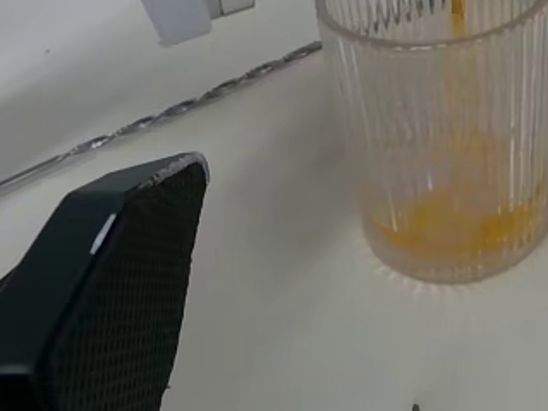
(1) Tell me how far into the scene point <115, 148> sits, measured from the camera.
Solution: Around 0.310 meters.
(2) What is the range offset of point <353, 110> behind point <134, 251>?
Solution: Around 0.107 meters.
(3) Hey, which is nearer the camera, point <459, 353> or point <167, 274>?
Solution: Point <167, 274>.
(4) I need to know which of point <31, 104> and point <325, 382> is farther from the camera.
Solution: Point <31, 104>.
